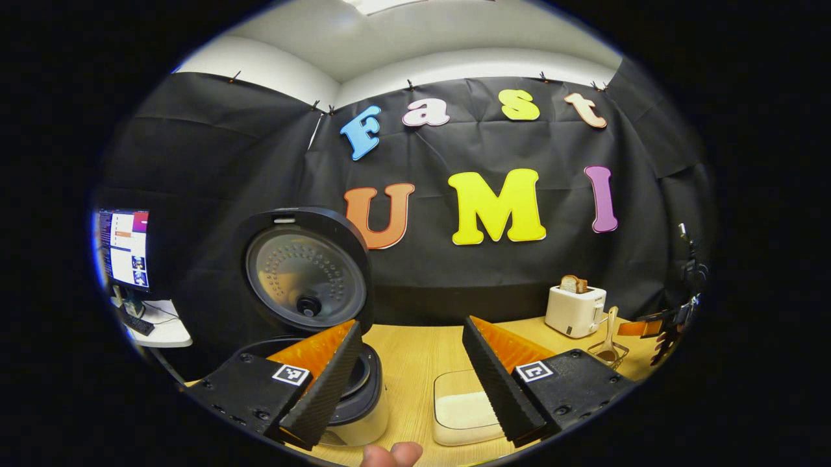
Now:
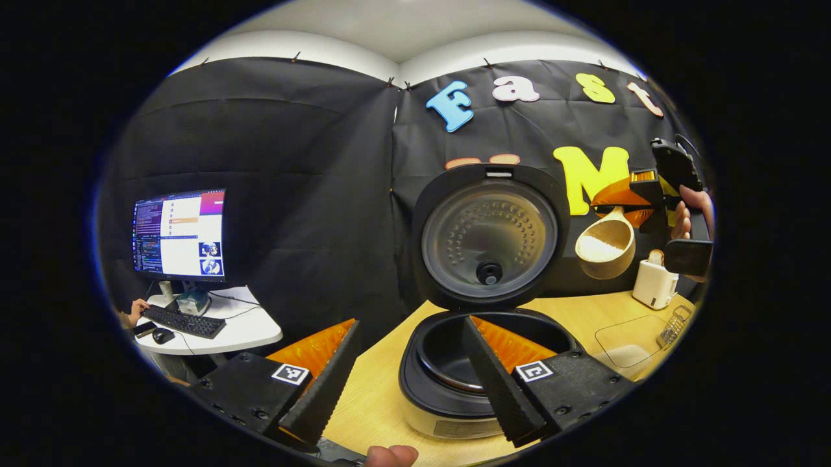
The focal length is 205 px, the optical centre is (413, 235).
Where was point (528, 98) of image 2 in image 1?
[436, 122]
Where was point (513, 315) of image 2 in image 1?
hidden
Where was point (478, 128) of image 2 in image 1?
[381, 155]
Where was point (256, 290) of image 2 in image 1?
[177, 304]
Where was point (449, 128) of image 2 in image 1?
[354, 156]
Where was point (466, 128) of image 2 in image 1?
[370, 156]
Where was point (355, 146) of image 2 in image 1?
[265, 173]
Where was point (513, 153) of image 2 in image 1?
[408, 182]
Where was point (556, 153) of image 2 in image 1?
[451, 180]
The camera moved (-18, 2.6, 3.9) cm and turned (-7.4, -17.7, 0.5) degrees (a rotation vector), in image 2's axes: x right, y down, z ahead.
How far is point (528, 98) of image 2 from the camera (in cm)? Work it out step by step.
Match in image 1: (436, 122)
Lens distortion: too large to triangulate
Depth by eye: about 57.2 cm
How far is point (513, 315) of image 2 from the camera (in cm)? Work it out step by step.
Match in image 1: hidden, so can't triangulate
Depth by eye: about 27.2 cm
